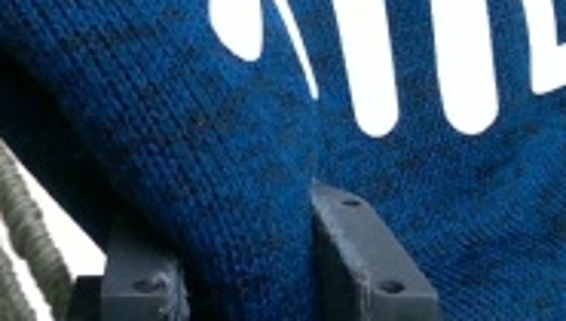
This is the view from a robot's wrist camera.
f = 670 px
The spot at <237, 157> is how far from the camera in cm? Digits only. 8.3
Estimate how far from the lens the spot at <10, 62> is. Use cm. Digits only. 8.8
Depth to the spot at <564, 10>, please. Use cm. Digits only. 16.0
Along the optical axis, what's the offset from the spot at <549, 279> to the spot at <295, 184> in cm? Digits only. -4.3
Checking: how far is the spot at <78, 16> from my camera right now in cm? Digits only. 7.8
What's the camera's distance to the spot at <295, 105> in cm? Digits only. 9.5
